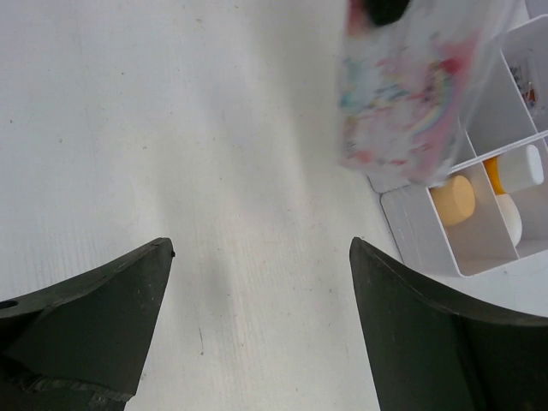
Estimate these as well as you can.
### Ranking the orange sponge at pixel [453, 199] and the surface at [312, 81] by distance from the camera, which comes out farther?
the surface at [312, 81]

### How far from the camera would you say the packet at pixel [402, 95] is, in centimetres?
~14.7 cm

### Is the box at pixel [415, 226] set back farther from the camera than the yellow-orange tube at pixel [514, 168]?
yes

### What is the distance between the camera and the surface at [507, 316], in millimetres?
~67 mm

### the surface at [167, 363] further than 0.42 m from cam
no

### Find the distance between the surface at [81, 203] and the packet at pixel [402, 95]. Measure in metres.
~0.252 m

